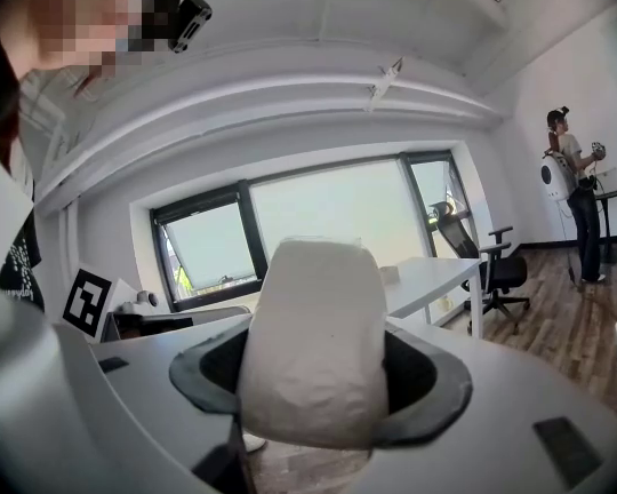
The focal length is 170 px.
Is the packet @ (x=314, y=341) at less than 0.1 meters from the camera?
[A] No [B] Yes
B
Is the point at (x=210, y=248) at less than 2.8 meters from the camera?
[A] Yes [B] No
A
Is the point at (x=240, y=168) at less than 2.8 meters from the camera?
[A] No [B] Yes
B
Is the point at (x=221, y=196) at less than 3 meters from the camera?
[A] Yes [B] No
A
